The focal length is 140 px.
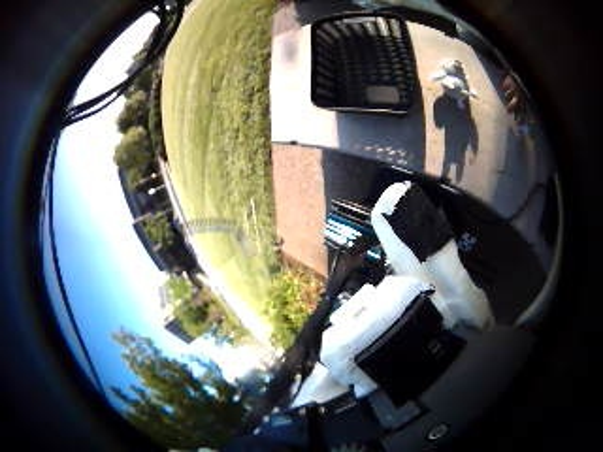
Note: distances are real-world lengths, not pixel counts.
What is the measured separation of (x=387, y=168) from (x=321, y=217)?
35.57 inches

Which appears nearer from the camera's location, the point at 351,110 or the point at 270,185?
the point at 351,110

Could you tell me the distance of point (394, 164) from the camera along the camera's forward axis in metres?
0.417

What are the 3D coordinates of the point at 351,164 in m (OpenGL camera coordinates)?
(0.382, 0.431, -0.998)

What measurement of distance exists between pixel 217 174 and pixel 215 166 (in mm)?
155

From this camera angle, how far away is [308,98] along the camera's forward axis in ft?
1.536

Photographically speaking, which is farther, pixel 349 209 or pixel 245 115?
pixel 245 115

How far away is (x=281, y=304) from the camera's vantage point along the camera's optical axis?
1795mm

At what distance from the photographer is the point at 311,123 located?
1.700 ft

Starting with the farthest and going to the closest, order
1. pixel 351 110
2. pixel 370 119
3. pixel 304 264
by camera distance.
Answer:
pixel 304 264 → pixel 370 119 → pixel 351 110

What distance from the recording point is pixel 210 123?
6.376 ft

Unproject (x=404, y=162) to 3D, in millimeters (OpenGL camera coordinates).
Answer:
(347, 199, -392)

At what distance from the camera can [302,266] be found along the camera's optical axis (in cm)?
206.7

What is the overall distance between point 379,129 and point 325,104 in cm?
19.8

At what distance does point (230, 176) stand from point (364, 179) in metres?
2.092

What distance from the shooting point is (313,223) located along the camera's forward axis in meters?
1.545

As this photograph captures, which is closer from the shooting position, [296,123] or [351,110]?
[351,110]

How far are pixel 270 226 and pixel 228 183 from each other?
3.790 ft

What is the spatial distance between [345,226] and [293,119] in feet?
1.709

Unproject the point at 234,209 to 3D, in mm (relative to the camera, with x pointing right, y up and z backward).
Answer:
(-1293, 237, -2655)

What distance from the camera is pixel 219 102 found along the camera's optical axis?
155.0 cm

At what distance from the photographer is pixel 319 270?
73.63 inches

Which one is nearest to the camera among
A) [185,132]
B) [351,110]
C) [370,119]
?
[351,110]
